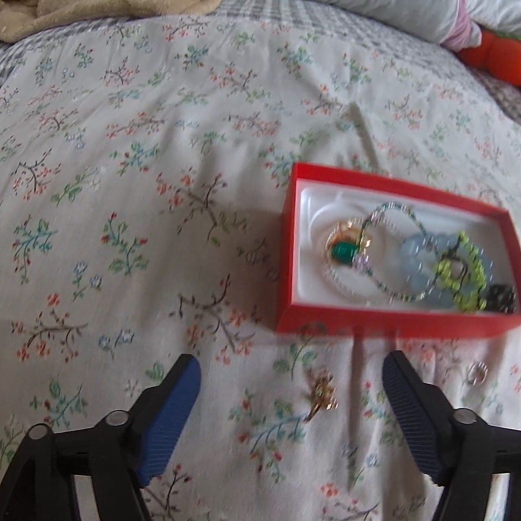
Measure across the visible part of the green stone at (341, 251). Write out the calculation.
Actual size ≈ 1.4 cm
Endpoints: (331, 247), (354, 256)
Size in pixels = √((354 − 331)² + (256 − 247)²) = 25 px
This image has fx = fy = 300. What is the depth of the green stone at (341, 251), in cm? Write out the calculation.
Distance from the camera = focal length × actual size ÷ size in pixels = 300 × 1.4 ÷ 25 = 16.8 cm
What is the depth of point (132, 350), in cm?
15.2
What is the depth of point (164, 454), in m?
0.067
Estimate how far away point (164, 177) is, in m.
0.207
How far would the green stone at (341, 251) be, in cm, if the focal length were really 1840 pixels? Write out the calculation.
Distance from the camera = focal length × actual size ÷ size in pixels = 1840 × 1.4 ÷ 25 = 103.0 cm
